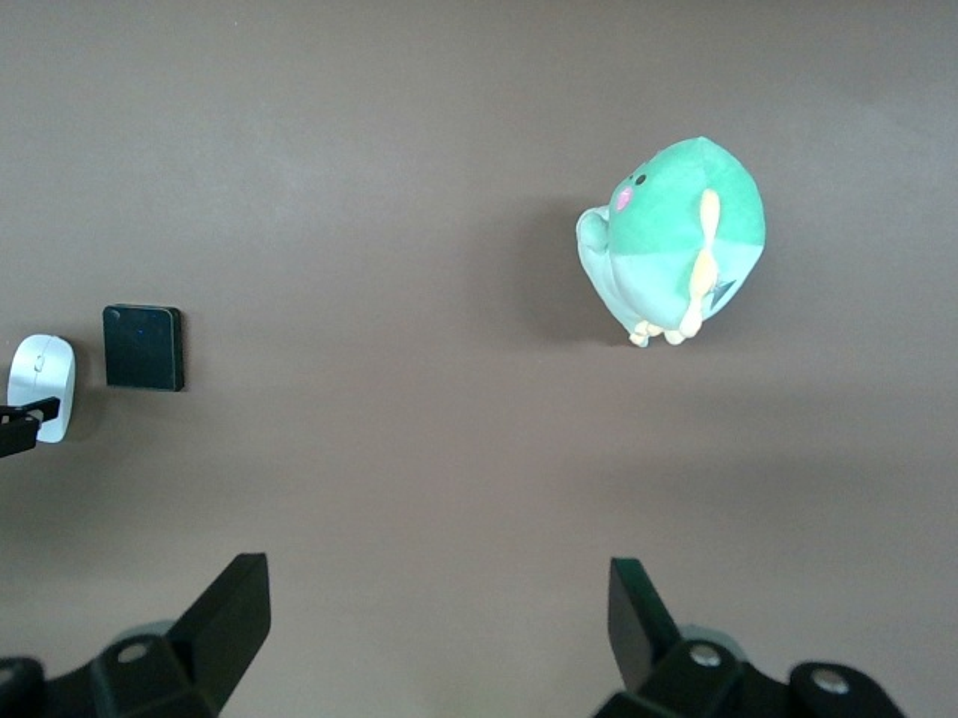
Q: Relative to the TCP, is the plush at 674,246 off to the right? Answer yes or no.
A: Yes
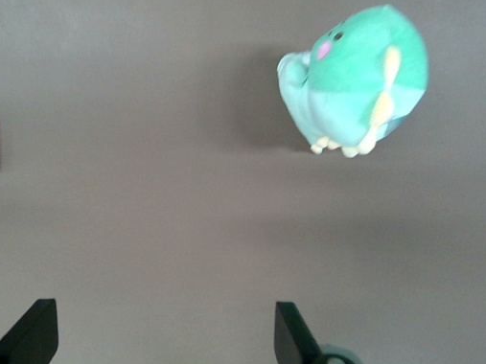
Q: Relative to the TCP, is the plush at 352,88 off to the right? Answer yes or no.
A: Yes
